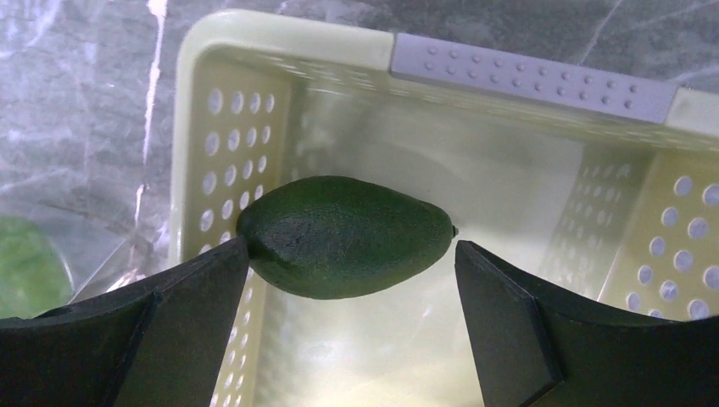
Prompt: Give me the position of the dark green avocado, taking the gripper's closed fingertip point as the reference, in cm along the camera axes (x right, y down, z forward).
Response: [-0.4, -1.1, 0.4]

